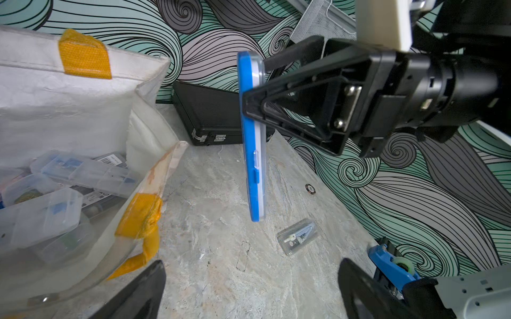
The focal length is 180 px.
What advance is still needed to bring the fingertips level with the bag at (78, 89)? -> 0.147 m
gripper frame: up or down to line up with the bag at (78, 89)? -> up
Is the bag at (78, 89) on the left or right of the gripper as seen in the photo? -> left
